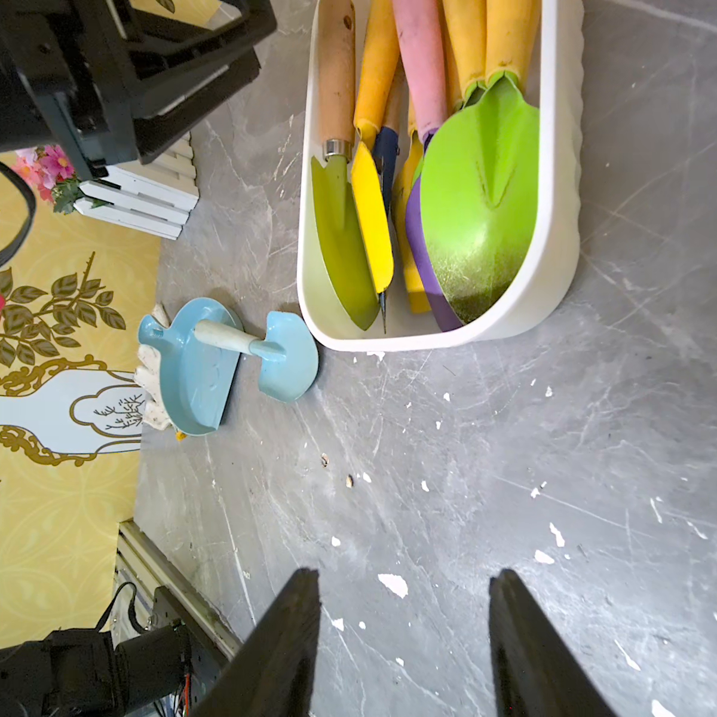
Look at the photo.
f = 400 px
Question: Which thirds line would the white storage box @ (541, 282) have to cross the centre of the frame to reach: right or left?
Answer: Left.

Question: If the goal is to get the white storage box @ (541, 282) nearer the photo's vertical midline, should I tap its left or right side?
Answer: Right.

